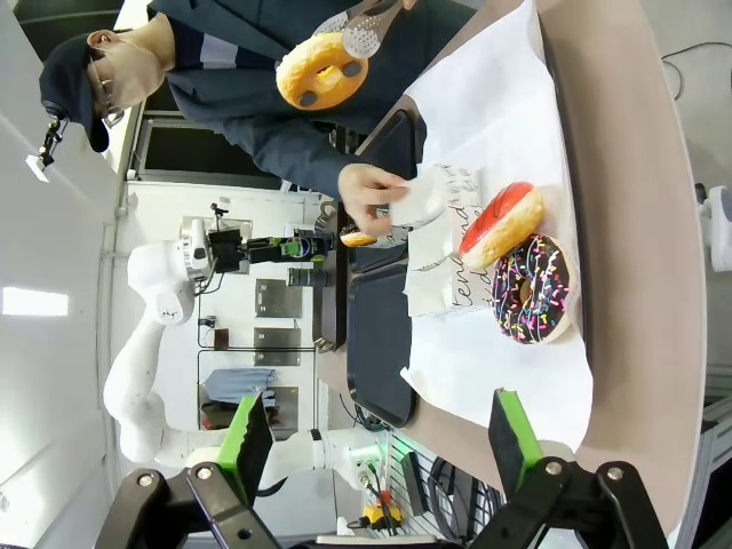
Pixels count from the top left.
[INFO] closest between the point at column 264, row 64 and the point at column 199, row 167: the point at column 264, row 64
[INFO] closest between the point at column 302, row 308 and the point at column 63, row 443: the point at column 63, row 443
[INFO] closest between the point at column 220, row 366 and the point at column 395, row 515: the point at column 395, row 515
